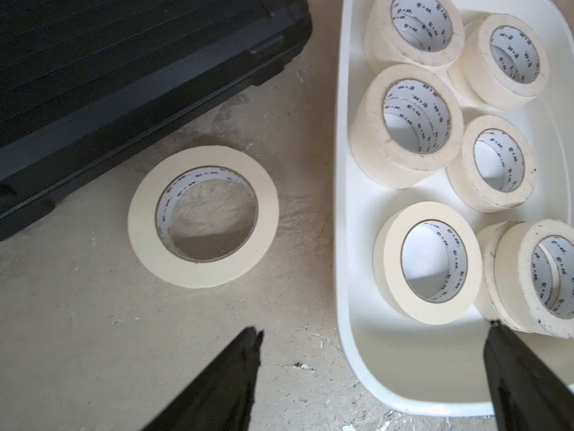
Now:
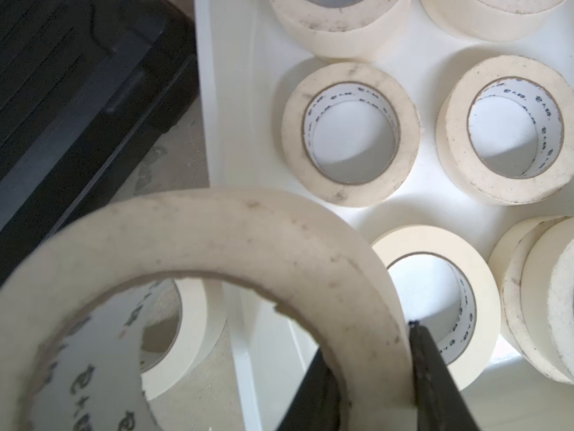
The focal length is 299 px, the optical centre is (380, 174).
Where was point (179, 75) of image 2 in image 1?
[290, 50]
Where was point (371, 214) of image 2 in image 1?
[397, 194]
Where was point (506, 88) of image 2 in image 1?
[493, 137]
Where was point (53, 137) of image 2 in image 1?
[209, 53]
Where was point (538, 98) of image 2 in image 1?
[510, 149]
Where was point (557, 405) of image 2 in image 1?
hidden
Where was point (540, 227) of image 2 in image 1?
[508, 223]
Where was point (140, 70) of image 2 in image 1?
[281, 35]
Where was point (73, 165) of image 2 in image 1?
[207, 79]
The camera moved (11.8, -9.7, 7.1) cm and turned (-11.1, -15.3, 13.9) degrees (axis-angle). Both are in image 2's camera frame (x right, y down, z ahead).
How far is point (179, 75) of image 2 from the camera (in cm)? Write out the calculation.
Match in image 1: (290, 50)
Lens distortion: small, but non-square pixels can throw off triangulation
Depth ≈ 24.5 cm
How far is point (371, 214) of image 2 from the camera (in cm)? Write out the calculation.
Match in image 1: (397, 194)
Lens distortion: small
With the camera's turn undone = (397, 194) rotated by (11.1, 15.3, -13.9) degrees = (478, 120)
Parallax in x = 478 - 371 = 107 px
Pixels from centre = 478 - 380 = 98 px
Depth = (focal length * move right - pixels from centre * move ahead) / parallax = (299 * 11.8 - 98 * 7.1) / 107 = (3528.2 - 695.8) / 107 = 2832.4 / 107 = 26.5 cm
